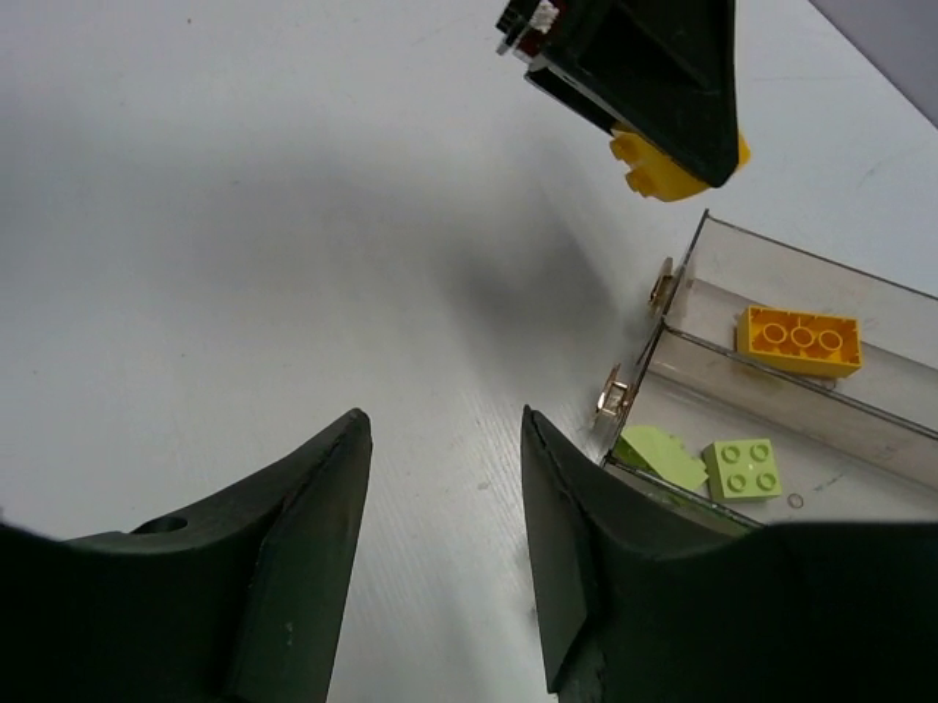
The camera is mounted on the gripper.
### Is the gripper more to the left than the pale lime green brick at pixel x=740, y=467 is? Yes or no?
Yes.

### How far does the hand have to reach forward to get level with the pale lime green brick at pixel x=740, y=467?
It's 7.2 cm.

